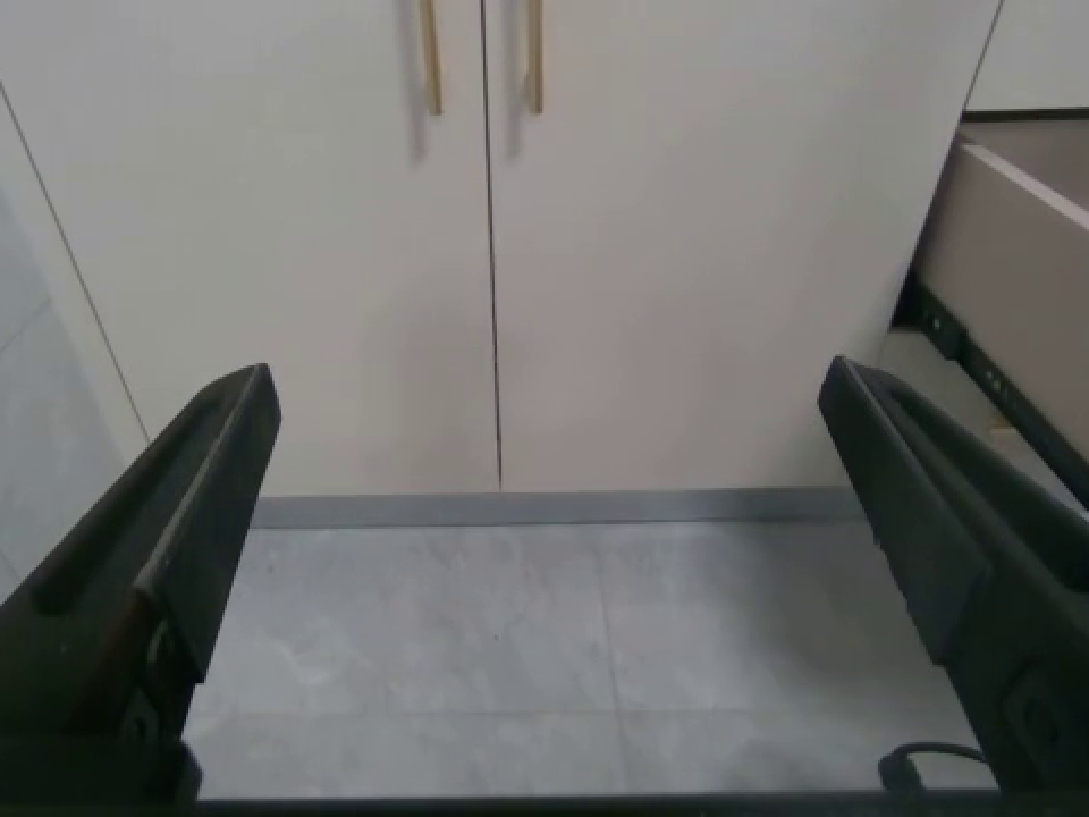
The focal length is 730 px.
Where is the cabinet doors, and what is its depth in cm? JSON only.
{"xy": [479, 228], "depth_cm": 68.5}
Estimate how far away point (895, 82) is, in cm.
60.7
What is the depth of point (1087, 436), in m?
0.52
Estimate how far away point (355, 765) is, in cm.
73.5
